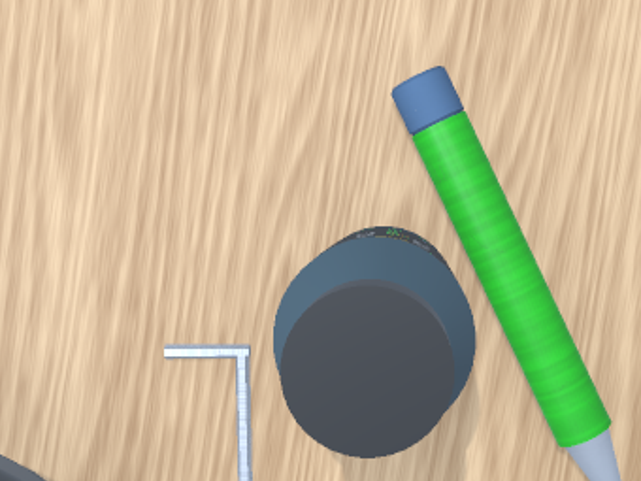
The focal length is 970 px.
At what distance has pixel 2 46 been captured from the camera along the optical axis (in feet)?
0.940

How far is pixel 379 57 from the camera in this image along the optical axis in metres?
0.277

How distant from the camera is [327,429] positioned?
6.53 inches

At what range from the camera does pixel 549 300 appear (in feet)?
0.861

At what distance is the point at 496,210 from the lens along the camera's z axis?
260 millimetres

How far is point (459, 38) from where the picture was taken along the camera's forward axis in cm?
27.5
